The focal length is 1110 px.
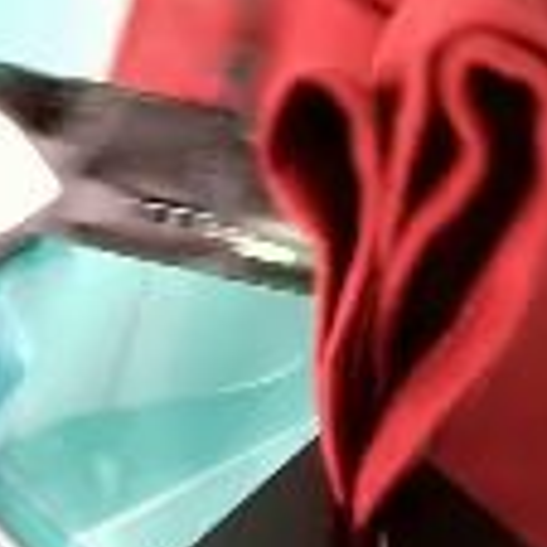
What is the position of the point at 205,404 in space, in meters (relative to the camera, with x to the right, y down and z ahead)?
(-0.037, 0.071, 0.603)

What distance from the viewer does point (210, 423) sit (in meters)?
0.601

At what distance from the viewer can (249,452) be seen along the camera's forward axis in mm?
584

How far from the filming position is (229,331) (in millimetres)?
585

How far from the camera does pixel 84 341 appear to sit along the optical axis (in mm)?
662

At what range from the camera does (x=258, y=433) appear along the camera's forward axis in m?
0.578

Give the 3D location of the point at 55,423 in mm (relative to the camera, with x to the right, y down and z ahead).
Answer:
(-134, 93, 687)

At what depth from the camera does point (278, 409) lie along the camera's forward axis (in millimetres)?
568

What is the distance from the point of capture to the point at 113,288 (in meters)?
0.641

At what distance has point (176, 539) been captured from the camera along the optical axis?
62.6 cm

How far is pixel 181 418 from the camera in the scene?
24.25 inches
